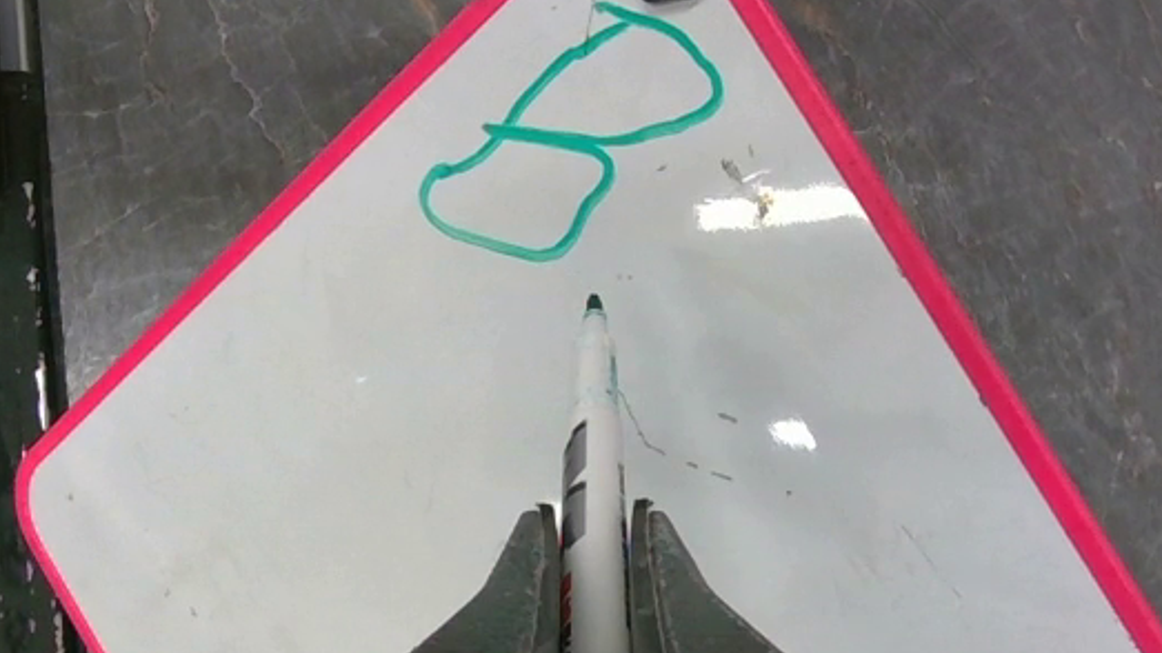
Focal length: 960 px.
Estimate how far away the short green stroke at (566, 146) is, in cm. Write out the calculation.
Actual size: about 6.9 cm
Edge pixels: (471, 242), (681, 32)
Size in pixels = sqrt((681 - 471)^2 + (242 - 32)^2) = 297 px
Distance = focal length * actual size / size in pixels = 960 * 6.9 / 297 = 22.3 cm
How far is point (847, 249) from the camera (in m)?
0.20
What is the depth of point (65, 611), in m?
0.33
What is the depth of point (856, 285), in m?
0.20
